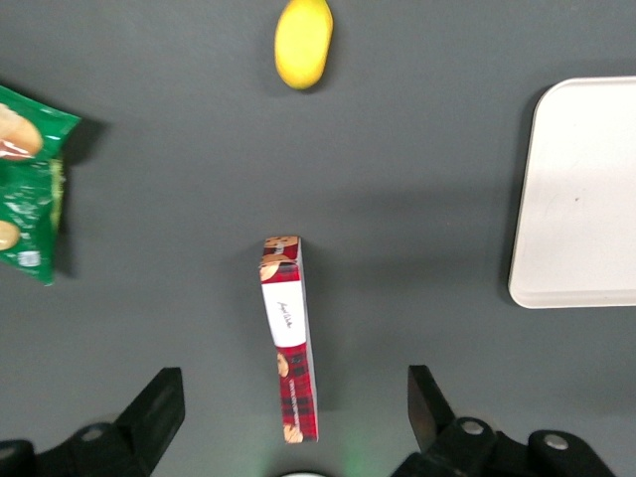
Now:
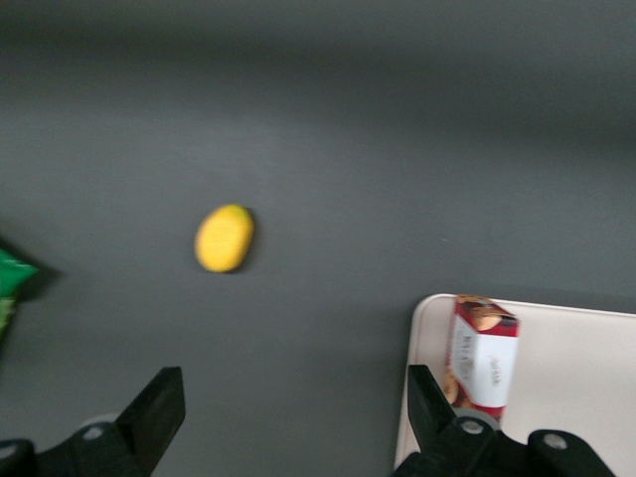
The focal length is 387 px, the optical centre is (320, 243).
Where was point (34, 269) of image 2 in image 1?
[75, 119]
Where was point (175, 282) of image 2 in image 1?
[249, 111]
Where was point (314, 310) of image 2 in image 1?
[414, 120]
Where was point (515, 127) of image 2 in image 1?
out of view
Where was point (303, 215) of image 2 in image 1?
out of view
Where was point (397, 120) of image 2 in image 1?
out of view
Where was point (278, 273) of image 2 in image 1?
[370, 81]
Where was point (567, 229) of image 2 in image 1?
out of view
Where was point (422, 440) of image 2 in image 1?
on the gripper
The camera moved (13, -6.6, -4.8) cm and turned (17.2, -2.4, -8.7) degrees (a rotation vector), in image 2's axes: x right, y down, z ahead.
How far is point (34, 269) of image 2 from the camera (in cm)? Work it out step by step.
In image 1: (75, 119)
Lens distortion: small
Without the rotation = (75, 119) rotated by (-17.2, 2.4, 8.7) degrees = (122, 209)
Parallax in x = 122 - 34 = 88 px
Pixels from centre = 122 - 320 = -198 px
Depth = (focal length * move right - pixels from centre * move ahead) / parallax = (387 * 13 - (-198) * (-4.8)) / 88 = (5031 - 950.4) / 88 = 4080.6 / 88 = 46.4 cm
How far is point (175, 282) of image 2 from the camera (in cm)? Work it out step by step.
In image 1: (249, 111)
Lens distortion: small
Without the rotation = (249, 111) rotated by (-17.2, 2.4, 8.7) degrees = (280, 225)
Parallax in x = 280 - 175 = 105 px
Pixels from centre = 280 - 320 = -40 px
Depth = (focal length * move right - pixels from centre * move ahead) / parallax = (387 * 13 - (-40) * (-4.8)) / 105 = (5031 - 192) / 105 = 4839 / 105 = 46.1 cm
